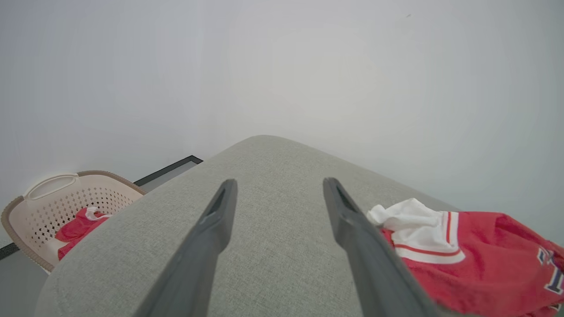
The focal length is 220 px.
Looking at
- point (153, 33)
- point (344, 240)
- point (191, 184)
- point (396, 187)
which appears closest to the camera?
point (344, 240)

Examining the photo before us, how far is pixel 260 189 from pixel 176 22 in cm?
64.7

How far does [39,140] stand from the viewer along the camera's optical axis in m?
0.464

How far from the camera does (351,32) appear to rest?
0.567 m

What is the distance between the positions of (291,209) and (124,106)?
0.613 meters

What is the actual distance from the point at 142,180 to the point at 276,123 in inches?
21.48

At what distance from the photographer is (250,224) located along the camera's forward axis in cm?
28.6

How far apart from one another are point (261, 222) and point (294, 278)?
0.269 ft

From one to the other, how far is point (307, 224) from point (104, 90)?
2.065ft

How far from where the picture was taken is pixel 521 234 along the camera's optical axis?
26.5cm

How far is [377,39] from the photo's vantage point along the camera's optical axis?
551mm

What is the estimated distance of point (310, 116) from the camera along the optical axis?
0.695 metres

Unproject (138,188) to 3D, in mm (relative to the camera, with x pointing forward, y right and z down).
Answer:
(594, -394, 98)

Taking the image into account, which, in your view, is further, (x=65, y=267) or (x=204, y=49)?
(x=204, y=49)

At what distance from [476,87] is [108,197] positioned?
1.029 m

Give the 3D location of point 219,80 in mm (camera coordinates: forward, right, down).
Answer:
(798, -227, -265)

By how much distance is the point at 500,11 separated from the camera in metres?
0.451

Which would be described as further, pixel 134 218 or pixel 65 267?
pixel 134 218

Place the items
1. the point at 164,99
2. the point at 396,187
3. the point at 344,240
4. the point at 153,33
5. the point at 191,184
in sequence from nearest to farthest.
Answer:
the point at 344,240 < the point at 191,184 < the point at 396,187 < the point at 153,33 < the point at 164,99

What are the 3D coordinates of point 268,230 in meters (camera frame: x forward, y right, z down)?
(0.284, -0.017, 0.101)

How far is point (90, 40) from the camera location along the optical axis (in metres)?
0.491

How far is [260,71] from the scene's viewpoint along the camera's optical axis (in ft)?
2.349

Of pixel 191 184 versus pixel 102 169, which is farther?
pixel 102 169
